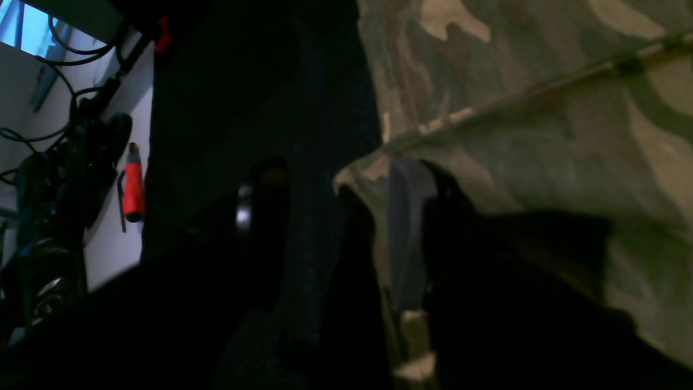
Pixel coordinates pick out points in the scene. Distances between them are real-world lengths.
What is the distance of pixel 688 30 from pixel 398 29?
0.372 feet

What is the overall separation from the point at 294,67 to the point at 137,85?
14.08 inches

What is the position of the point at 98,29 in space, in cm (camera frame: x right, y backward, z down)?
(-40.8, -58.8, -27.2)

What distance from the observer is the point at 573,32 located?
12.3 centimetres

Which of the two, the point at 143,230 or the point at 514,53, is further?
the point at 143,230

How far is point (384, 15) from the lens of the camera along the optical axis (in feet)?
0.625

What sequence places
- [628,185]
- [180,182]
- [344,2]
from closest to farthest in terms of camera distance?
[628,185], [344,2], [180,182]

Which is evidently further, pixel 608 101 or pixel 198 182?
pixel 198 182

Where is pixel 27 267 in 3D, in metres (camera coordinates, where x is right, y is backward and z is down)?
(-0.381, -0.413, 0.086)

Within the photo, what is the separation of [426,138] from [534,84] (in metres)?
0.042

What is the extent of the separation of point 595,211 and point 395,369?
84 mm

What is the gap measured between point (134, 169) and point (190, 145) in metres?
0.107

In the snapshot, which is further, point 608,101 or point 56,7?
point 56,7

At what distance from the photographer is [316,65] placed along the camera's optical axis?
22.3 cm

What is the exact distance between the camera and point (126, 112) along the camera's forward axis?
48.9 centimetres

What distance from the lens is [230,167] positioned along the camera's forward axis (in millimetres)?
268

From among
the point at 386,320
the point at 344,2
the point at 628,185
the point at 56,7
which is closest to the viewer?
the point at 628,185

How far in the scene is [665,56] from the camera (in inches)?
4.02

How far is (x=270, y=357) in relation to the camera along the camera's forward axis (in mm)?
180

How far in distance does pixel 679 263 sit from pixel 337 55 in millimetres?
181

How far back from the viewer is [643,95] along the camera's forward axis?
0.341 ft

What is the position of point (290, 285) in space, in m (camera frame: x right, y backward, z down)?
(-0.030, -0.184, 0.048)

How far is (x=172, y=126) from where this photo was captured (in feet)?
1.196
